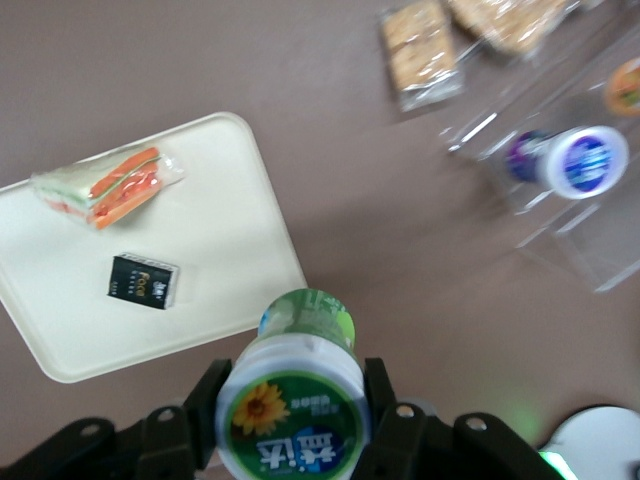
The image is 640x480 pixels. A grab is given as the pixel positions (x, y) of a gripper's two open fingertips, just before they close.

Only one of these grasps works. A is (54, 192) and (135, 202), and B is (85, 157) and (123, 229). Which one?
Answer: B

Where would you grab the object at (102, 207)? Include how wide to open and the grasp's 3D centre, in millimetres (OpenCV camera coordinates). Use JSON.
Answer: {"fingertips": [[75, 158], [113, 234]], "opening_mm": 88, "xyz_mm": [-249, -47, 415]}

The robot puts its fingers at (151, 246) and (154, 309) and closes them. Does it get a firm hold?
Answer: Yes

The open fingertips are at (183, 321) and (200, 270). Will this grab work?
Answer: No

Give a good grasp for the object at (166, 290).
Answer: [[140, 307], [157, 246]]

